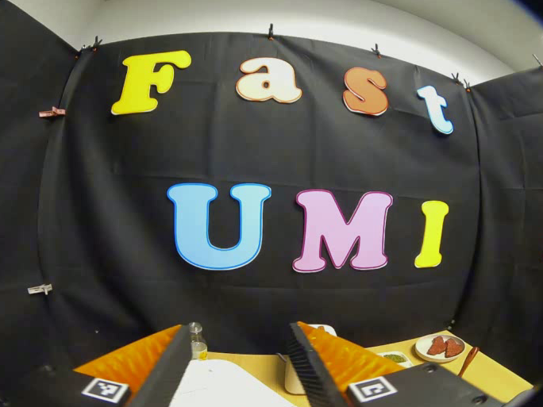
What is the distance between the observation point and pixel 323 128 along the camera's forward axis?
85.5 centimetres

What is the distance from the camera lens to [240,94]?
82.6cm

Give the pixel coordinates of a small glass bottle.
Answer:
[198,341]

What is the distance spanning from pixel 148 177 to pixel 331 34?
1055mm

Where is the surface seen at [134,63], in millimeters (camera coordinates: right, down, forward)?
(-521, -656, 766)

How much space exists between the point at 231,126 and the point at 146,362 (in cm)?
83.3

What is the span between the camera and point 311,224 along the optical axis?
824mm

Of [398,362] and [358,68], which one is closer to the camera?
[398,362]

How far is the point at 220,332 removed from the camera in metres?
0.760

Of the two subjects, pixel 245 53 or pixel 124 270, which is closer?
pixel 124 270

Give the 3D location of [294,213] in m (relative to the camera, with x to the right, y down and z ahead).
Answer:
(0.077, 0.038, 0.827)

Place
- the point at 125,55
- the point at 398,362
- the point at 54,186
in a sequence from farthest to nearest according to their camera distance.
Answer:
the point at 125,55 → the point at 54,186 → the point at 398,362

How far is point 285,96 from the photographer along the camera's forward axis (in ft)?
2.783

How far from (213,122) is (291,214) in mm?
438

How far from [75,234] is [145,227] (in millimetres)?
288

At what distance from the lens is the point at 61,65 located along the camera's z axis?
2.068ft

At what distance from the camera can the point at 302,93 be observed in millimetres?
863

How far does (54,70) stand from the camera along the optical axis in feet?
1.961
